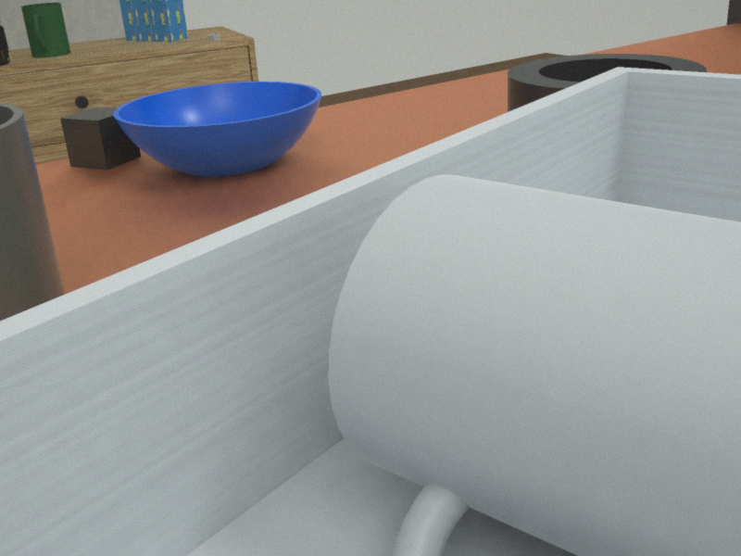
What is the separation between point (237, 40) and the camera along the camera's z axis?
1.91 m

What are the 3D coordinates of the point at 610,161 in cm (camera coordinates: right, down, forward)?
(10.1, -4.9, 34.6)

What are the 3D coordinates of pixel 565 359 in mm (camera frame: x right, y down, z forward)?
(34, 14, 143)

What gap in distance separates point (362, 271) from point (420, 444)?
3.7 centimetres

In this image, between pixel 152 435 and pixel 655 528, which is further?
pixel 152 435

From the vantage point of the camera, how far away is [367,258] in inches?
6.81

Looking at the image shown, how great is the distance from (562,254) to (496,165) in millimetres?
126

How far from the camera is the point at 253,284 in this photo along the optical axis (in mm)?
197

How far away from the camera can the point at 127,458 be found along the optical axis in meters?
0.18

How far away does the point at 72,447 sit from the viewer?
16.7 cm

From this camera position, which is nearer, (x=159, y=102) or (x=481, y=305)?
(x=481, y=305)

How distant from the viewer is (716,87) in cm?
32.0

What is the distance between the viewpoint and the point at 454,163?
25.4 cm

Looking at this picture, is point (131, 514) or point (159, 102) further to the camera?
point (159, 102)

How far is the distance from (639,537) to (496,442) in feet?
0.10

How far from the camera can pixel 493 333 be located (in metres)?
0.15

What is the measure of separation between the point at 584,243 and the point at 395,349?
0.04 metres
